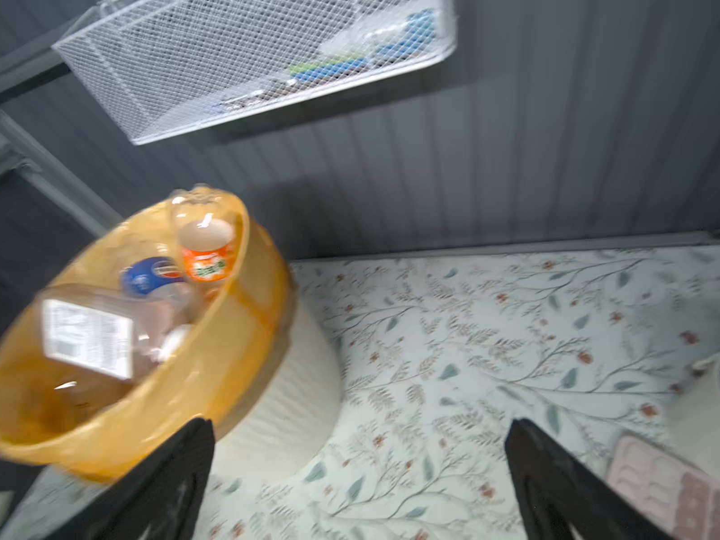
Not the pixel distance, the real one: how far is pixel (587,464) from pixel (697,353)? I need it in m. 0.187 meters.
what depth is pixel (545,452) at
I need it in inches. 3.1 inches.
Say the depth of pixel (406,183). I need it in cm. 50.2 centimeters.
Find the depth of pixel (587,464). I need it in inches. 13.3 inches.
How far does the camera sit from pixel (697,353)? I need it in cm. 36.2 centimeters.
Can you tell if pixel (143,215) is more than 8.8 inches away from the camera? Yes.
